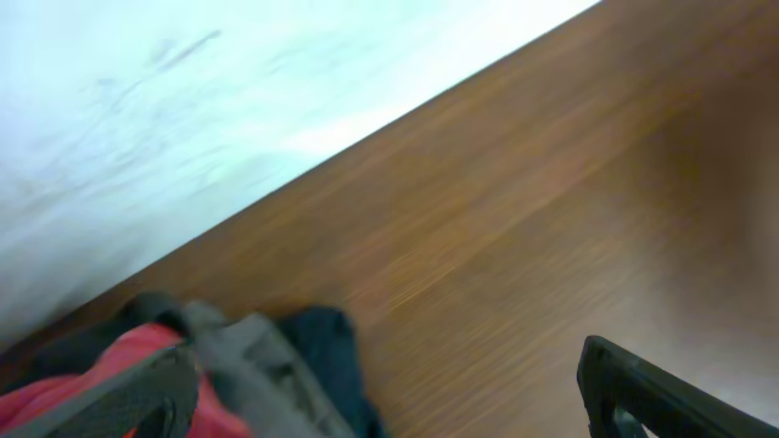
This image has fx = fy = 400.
### What's the forward offset of the grey garment at pixel 259,364 from the fingertips along the tool axis?
approximately 10.6 centimeters

### Exercise: find the lateral displacement from the fingertips to the grey garment at pixel 259,364.
7.9 centimeters to the left

### vertical distance from gripper axis to the grey garment at pixel 259,364 (tool frame)?
11.3 centimeters down

